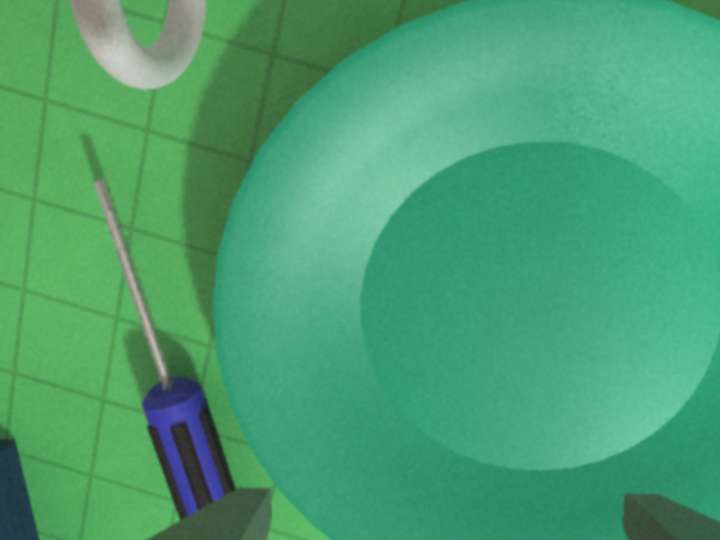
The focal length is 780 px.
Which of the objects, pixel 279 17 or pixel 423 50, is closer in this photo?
pixel 423 50

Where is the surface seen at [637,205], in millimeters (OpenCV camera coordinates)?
(85, -20, 238)

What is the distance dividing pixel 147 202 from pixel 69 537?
0.487 feet

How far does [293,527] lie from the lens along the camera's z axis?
0.302 metres

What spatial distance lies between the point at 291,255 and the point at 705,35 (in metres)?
0.134

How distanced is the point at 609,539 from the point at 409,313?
10.4 centimetres

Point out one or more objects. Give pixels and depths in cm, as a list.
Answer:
- screwdriver (175, 407): 26.7 cm
- plate (532, 291): 25.2 cm

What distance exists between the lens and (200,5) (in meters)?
0.214

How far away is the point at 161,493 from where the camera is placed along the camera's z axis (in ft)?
1.001

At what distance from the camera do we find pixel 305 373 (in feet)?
0.865

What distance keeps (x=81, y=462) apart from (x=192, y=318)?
0.080m

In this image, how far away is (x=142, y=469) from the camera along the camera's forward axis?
0.302m

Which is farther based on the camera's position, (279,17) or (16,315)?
(16,315)

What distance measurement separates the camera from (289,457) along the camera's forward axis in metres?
0.265

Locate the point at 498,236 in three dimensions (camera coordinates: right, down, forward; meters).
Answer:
(0.044, -0.011, 0.247)

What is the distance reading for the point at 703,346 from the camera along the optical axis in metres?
0.250

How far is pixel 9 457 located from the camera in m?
0.301
